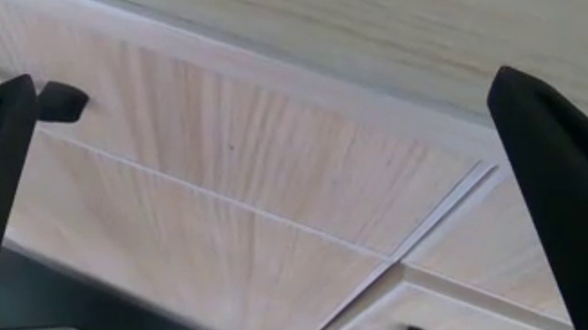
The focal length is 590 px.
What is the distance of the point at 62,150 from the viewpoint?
12.00 inches

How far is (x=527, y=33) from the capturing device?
201 mm

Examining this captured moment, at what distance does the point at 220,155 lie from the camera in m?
0.250

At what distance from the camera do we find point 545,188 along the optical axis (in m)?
0.107

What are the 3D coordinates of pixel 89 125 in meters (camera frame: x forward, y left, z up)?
(0.261, 0.094, 0.018)

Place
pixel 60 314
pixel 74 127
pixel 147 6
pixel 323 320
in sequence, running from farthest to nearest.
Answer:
pixel 60 314 → pixel 323 320 → pixel 74 127 → pixel 147 6

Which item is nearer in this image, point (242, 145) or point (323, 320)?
point (242, 145)

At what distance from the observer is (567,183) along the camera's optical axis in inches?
3.93

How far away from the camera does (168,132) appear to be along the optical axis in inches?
9.53

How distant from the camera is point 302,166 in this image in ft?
0.784

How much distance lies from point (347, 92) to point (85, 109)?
121mm

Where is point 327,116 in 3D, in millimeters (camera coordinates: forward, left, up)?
(202, -11, 17)

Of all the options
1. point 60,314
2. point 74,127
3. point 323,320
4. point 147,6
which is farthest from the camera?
point 60,314

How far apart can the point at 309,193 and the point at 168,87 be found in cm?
8.2

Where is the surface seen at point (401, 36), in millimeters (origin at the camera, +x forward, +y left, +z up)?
(193, -34, 42)

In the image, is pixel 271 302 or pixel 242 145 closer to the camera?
pixel 242 145

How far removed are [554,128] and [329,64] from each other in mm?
89

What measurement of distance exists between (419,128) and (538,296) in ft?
0.468

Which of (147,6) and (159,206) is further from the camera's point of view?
(159,206)

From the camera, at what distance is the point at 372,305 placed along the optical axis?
0.380 m

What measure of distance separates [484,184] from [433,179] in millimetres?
17

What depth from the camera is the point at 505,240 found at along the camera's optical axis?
250mm

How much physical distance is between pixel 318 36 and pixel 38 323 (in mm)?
974
